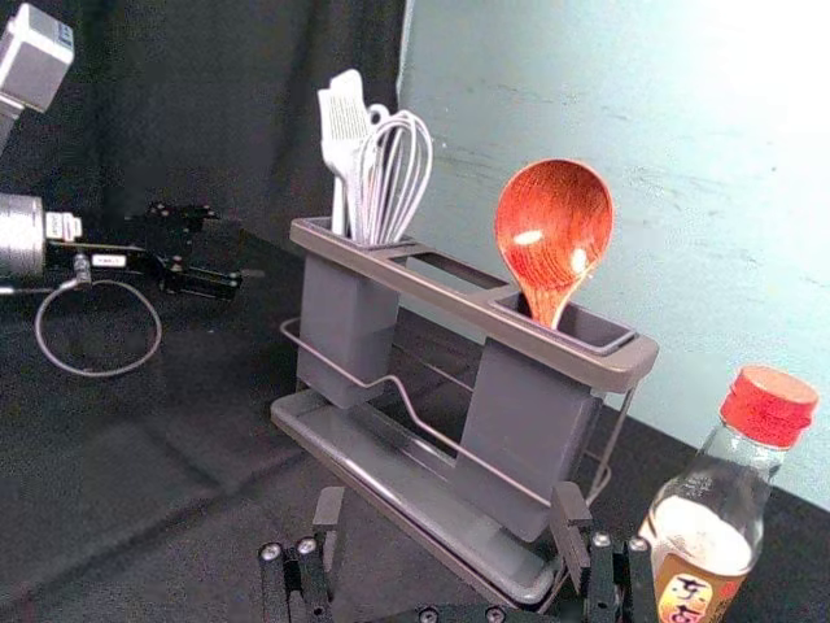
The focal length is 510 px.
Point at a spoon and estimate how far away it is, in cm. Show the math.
Position in the image: (554, 214)
Edges: (516, 278), (588, 168)
Size in the image = √((588 - 516)² + (278 - 168)²) = 131 px
True size ≈ 6.7 cm
Distance from the camera = focal length · true size / size in the image = 510 · 6.7 / 131 = 26.1 cm
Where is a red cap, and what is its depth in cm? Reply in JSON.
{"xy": [770, 405], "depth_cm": 20.1}
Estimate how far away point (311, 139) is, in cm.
91.9
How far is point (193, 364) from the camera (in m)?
0.45
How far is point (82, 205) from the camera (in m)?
0.74
